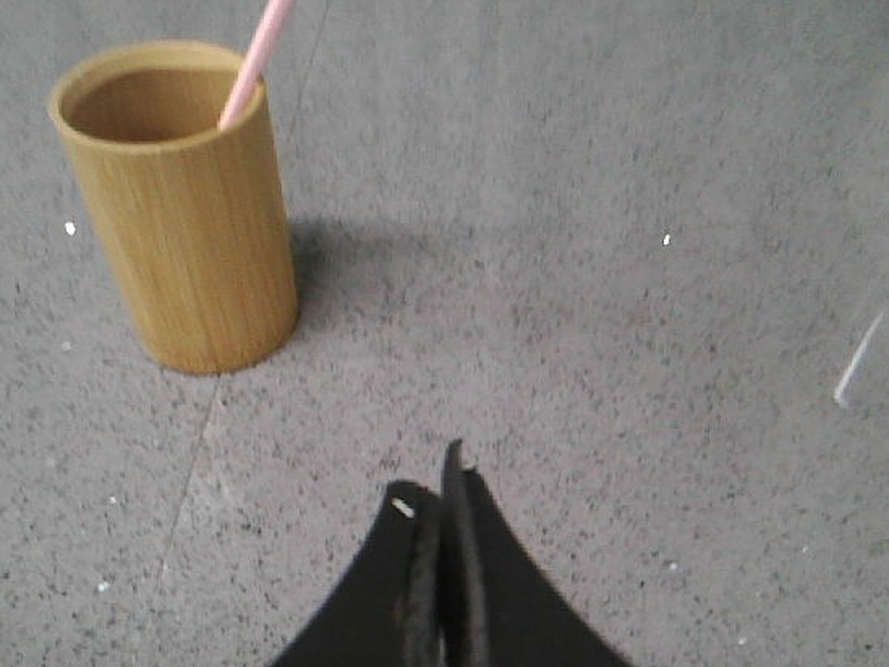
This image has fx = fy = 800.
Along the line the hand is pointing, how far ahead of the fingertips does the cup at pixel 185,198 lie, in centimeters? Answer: 20.3 cm
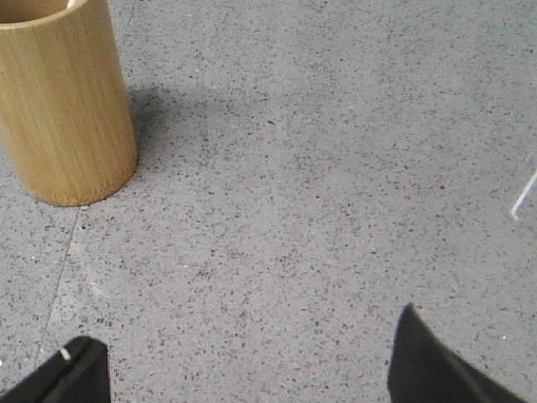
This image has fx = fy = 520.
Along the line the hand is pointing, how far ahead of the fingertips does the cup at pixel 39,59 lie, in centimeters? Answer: 15.9 cm
